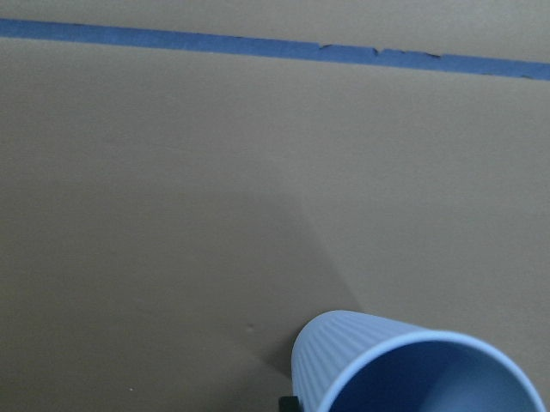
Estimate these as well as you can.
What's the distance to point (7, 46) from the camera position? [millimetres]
219
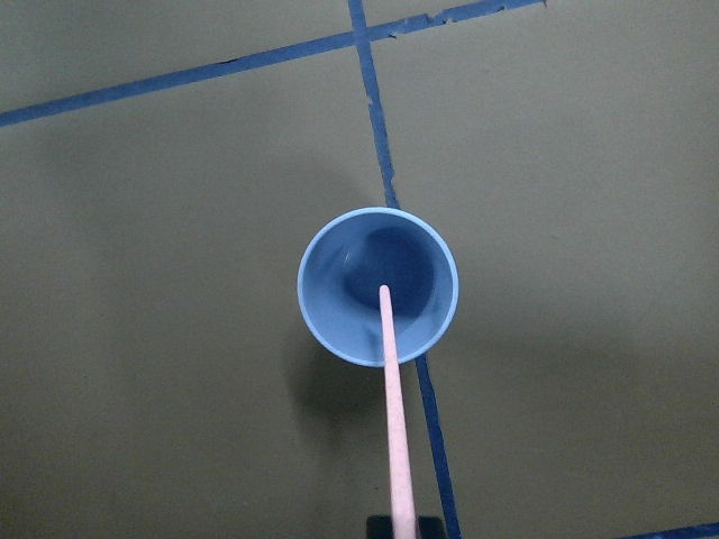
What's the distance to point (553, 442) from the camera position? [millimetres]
377
